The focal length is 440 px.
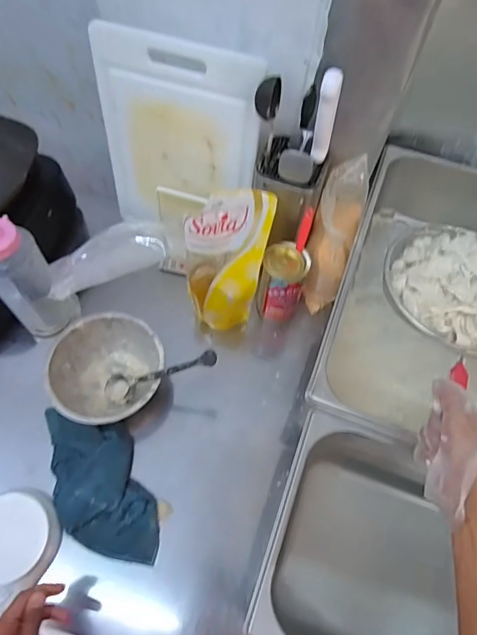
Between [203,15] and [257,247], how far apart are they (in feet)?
1.028

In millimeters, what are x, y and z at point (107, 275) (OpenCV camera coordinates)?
(-201, -65, 674)

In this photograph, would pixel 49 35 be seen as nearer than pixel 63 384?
No

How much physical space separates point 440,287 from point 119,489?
525 mm

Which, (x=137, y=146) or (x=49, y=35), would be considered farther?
(x=49, y=35)

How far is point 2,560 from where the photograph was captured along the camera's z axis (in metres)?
0.564

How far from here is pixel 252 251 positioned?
65.6cm

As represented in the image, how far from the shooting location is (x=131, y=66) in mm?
601

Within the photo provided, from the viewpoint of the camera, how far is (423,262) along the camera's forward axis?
61.8cm

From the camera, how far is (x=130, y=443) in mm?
659

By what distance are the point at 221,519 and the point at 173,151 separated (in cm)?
57.4

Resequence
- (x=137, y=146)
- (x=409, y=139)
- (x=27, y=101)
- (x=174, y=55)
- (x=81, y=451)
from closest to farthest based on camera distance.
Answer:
(x=174, y=55) < (x=81, y=451) < (x=137, y=146) < (x=409, y=139) < (x=27, y=101)

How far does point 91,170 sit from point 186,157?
53.2 centimetres

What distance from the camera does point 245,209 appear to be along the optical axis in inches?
24.87

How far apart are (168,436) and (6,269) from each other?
1.159 ft

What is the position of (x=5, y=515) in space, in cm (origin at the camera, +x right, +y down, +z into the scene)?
(-30.8, 26.2, 57.9)

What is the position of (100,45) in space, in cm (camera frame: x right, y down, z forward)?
(-18.7, -36.8, 59.2)

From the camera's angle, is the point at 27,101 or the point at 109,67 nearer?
the point at 109,67

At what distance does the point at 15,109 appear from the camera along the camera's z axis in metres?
1.023

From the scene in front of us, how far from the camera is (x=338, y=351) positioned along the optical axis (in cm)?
75.8

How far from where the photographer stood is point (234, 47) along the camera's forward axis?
0.598 metres

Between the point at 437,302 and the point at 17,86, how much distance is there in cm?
99.7

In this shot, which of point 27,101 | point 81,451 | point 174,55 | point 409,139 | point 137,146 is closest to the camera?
point 174,55
